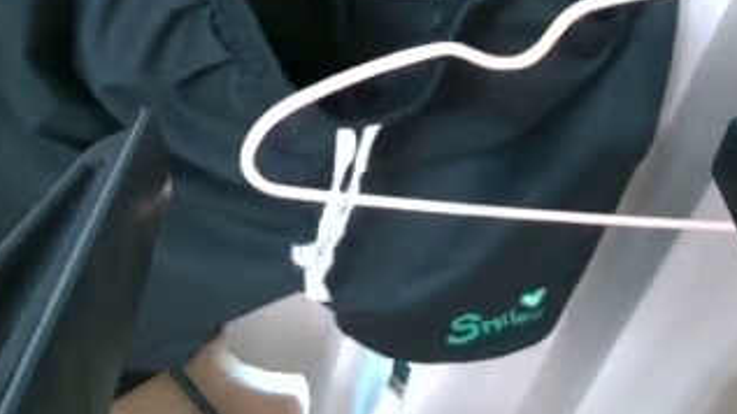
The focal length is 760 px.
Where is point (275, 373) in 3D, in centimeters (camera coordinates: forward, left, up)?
(135.3, 16.7, -30.0)

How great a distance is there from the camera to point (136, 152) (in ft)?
0.43

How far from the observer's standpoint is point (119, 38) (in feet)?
1.30

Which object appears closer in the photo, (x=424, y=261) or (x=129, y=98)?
(x=129, y=98)

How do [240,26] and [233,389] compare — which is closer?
[240,26]

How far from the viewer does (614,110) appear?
46.8 centimetres

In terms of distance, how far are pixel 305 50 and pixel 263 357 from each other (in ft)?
3.20

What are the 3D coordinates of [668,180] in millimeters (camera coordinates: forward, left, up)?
(558, -229, 20)

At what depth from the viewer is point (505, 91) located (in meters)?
0.44

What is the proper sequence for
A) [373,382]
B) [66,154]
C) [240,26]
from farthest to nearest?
[373,382]
[66,154]
[240,26]

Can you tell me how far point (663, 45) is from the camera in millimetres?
445

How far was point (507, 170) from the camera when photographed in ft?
1.61

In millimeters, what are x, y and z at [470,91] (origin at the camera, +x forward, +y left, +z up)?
(434, -60, 67)

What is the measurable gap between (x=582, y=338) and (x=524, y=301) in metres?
0.16

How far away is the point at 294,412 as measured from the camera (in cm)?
132.8

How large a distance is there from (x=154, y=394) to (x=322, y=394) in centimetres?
31.4

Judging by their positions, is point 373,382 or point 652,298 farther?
point 373,382

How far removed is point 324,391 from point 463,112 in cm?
84.1

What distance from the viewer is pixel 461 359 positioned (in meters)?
0.64

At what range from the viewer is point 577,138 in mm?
478

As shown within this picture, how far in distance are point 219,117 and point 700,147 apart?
1.113 ft

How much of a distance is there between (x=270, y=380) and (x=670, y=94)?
1.00 m

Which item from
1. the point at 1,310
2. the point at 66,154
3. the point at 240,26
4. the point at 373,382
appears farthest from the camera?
the point at 373,382
